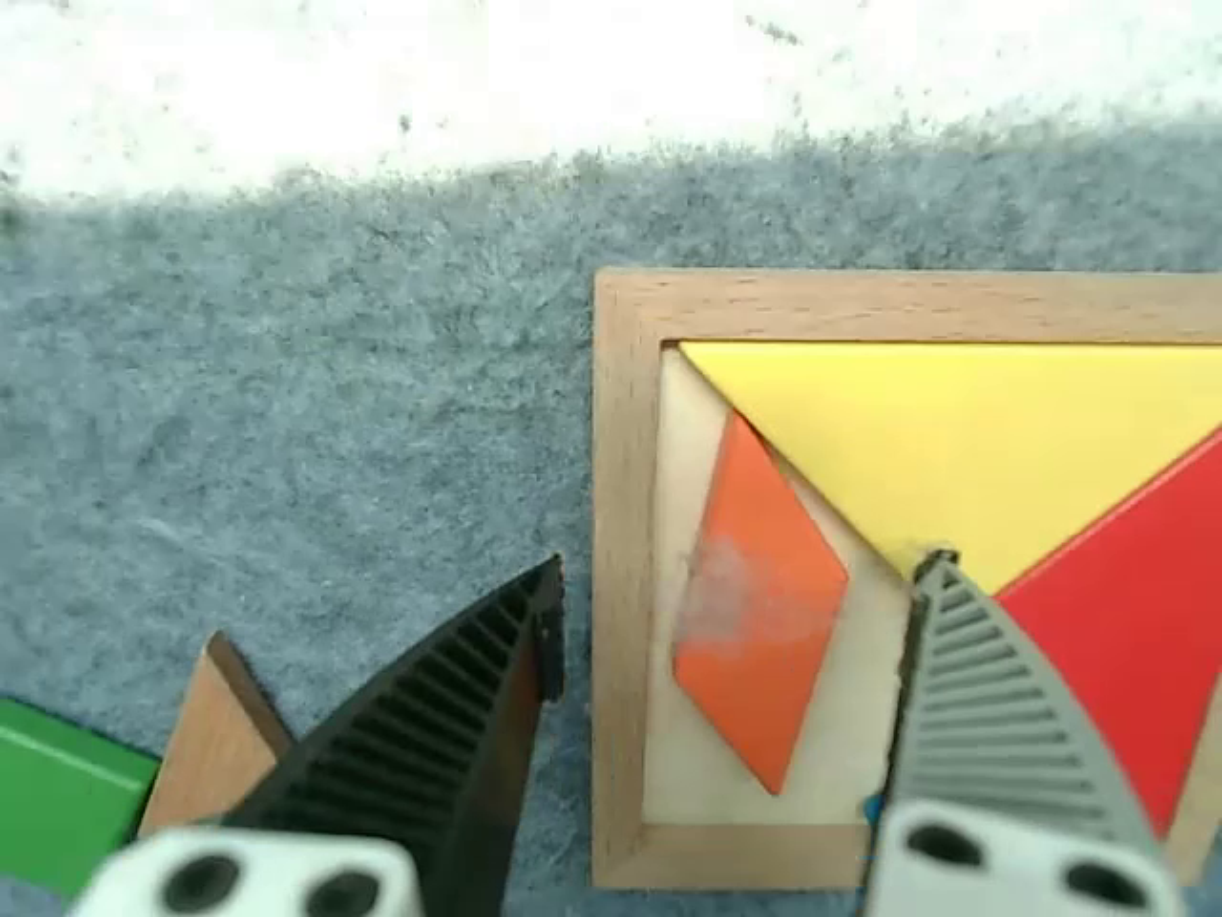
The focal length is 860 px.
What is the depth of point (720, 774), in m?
0.17
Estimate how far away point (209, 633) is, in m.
0.16
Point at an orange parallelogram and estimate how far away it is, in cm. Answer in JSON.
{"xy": [762, 593], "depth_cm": 14.7}
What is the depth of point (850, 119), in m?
0.13
